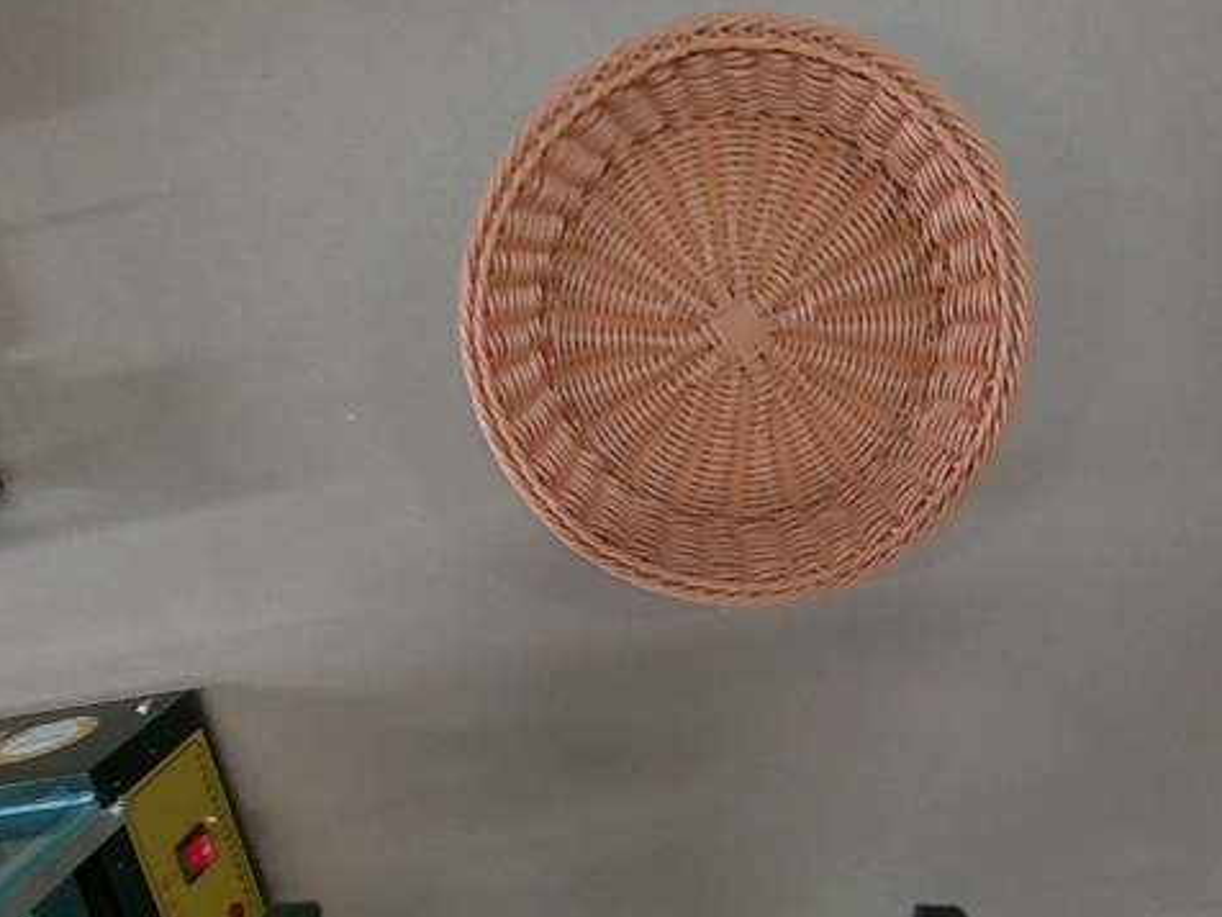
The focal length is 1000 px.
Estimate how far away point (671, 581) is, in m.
0.55
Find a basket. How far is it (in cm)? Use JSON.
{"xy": [748, 286], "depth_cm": 54.1}
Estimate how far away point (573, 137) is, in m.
0.49
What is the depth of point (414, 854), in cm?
66.4
